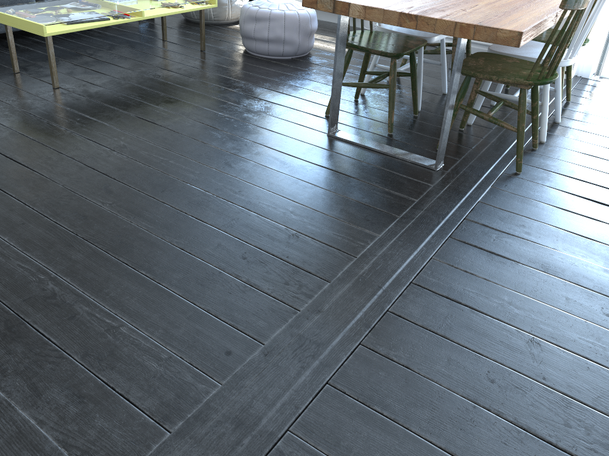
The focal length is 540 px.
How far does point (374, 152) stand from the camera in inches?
106

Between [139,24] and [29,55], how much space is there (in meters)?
1.22

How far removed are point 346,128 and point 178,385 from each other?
185 cm

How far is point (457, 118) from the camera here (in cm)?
315

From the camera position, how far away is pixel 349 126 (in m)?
2.94

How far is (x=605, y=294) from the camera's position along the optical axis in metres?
1.85

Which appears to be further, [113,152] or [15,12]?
[15,12]

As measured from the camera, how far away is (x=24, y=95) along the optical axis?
304 centimetres

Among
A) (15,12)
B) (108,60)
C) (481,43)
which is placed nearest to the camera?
(108,60)

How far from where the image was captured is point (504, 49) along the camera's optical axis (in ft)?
9.37

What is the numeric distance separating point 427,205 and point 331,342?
0.91m

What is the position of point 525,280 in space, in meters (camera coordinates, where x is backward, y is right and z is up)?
(-1.88, 0.75, -0.18)

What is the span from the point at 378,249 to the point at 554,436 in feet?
2.66

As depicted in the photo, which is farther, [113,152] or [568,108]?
[568,108]

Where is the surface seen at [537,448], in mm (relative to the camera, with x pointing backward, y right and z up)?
(-1348, 547, -515)

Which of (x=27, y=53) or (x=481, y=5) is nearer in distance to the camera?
(x=481, y=5)

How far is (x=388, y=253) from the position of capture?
1.96 m

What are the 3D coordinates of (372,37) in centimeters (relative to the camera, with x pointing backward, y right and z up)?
(-290, 38, 105)

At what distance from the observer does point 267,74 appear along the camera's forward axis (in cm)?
366

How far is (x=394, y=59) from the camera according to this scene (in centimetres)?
274

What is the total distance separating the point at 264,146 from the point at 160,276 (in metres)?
1.08

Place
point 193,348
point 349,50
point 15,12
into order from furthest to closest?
1. point 15,12
2. point 349,50
3. point 193,348

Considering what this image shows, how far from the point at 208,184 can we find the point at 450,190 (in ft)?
3.46
